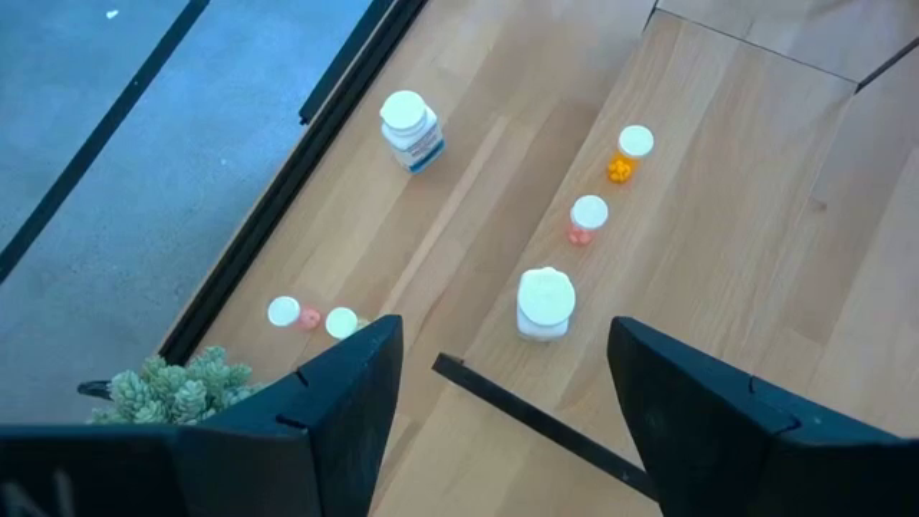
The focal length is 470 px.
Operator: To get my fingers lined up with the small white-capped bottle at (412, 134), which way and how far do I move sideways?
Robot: Approximately 0.059m to the left.
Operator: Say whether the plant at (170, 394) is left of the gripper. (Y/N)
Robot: Y
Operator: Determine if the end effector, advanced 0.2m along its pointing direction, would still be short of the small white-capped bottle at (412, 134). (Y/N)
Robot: Y
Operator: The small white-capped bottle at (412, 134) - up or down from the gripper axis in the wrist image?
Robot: Direction: up.
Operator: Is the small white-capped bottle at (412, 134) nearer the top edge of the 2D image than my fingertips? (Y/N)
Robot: Y.
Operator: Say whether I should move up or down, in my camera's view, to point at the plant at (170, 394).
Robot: Down in the wrist-cam view.
